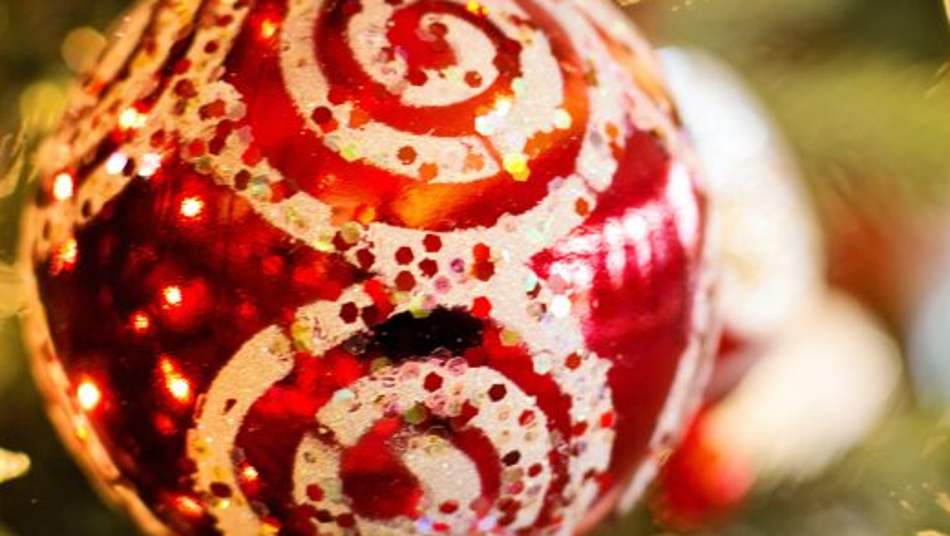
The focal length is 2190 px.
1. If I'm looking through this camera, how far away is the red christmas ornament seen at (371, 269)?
254 millimeters
